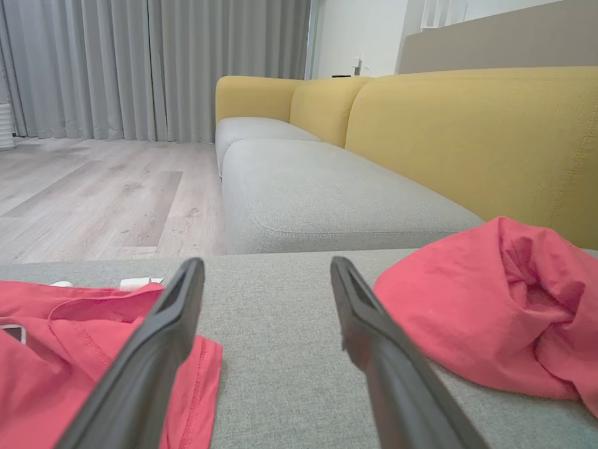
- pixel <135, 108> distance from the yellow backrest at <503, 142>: 3.320 m
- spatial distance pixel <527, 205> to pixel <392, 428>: 0.819 m
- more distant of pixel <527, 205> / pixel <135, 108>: pixel <135, 108>
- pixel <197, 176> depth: 2.147 m
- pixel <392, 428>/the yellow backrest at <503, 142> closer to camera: pixel <392, 428>
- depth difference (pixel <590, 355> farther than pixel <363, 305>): 0.155 m
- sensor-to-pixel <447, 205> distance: 0.805 m
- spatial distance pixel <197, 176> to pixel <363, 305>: 2.203 m
